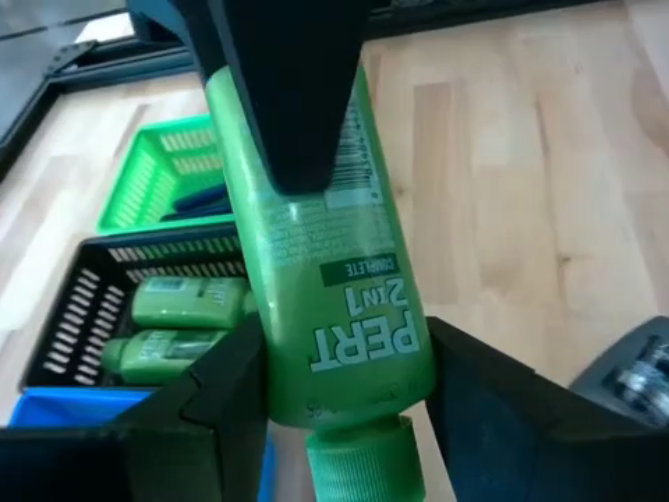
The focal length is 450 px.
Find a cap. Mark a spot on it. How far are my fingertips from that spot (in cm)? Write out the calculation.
Where the fingertips would meet: pixel (346, 334), depth ≈ 11.0 cm
Cap: pixel (364, 455), depth ≈ 8.7 cm
Ahead = object depth - fingertip depth = 8.7 - 11.0 = -2.3 cm
Right of the fingertips ≈ 0.1 cm
Down from the fingertips ≈ 1.9 cm
Total distance = sqrt(ahead^2 + right^2 + down^2) = sqrt((-2.3)^2 + 0.1^2 + 1.9^2) = 3.0 cm
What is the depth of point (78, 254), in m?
0.311
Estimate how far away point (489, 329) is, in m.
0.269
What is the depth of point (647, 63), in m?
0.356
